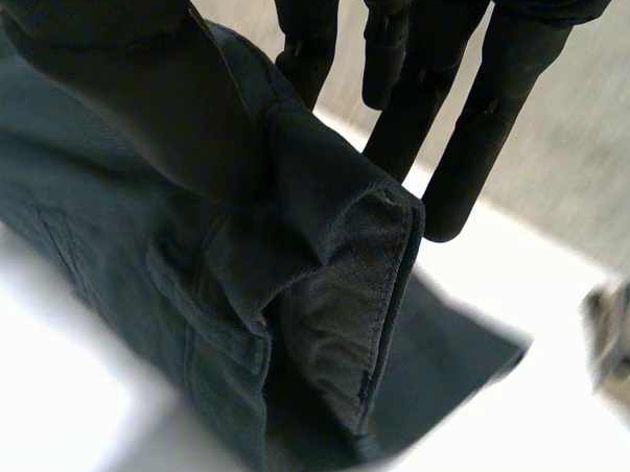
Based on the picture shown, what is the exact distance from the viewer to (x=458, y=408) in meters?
0.276

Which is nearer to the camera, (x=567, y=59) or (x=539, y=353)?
(x=539, y=353)

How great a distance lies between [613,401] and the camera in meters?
0.355

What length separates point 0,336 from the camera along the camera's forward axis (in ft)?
0.695

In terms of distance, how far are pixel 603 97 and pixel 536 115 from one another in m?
0.091

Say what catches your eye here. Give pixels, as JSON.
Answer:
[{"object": "stitched hem", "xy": [390, 284]}]

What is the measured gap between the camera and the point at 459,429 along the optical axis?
263 mm

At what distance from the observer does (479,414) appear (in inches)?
11.07

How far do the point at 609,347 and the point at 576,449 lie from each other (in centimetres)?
13.7

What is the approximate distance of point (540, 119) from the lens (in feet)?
2.165

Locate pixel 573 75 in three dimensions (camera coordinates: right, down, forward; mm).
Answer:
(397, -247, 623)

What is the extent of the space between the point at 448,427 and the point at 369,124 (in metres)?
0.615

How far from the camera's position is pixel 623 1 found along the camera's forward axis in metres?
0.570

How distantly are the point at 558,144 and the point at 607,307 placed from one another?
1.051 feet

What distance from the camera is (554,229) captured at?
2.325 ft

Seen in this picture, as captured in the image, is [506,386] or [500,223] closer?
[506,386]

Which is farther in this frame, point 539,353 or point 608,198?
point 608,198

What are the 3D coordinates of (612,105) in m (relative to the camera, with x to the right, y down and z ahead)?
(0.452, -0.197, 0.616)
